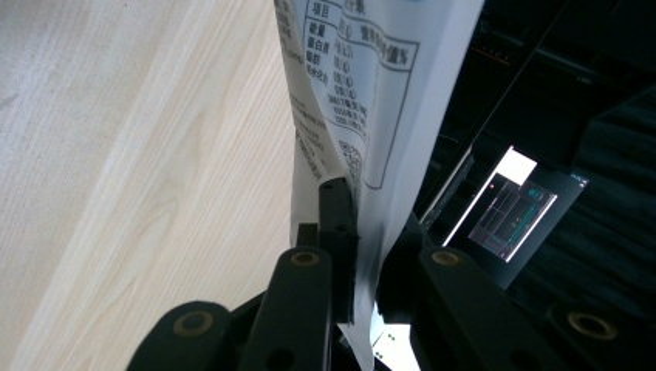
**How far does point (39, 20) lie from the point of view of this shot?**
around 0.14m

**the depth at point (585, 91)?**
around 1.23m

**What depth would a depth sensor at the camera report for point (542, 124)?**
around 1.23m

**As seen in the photo, which lies farther from the camera: point (464, 272) or point (452, 209)?**
point (452, 209)

**Next: point (169, 190) or point (602, 289), which is closer to the camera?**
point (169, 190)

**I need the actual distance from point (452, 209) to point (464, 272), not the on-screen one.**
around 1.30m

